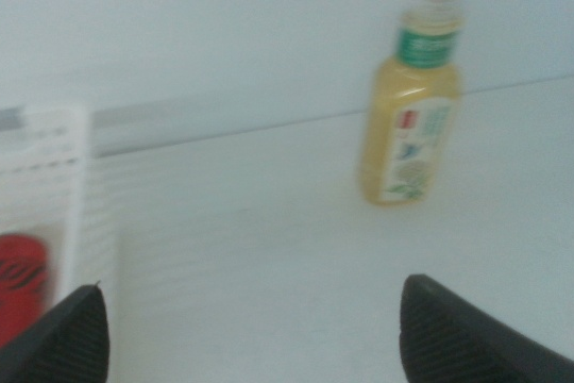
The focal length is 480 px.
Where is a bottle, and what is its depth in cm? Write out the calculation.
Position in the image: (417, 85)
Edges: (373, 93), (455, 110)
Span in the image = √((455 - 373)² + (110 - 93)²) = 84 px
True span ≈ 6.1 cm
Depth = focal length · true span / span in the image = 480 · 6.1 / 84 = 34.9 cm
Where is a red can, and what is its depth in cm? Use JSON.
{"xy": [9, 294], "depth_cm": 35.8}
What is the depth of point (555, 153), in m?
0.479
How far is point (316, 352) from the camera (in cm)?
37.0
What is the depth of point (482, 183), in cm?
46.4
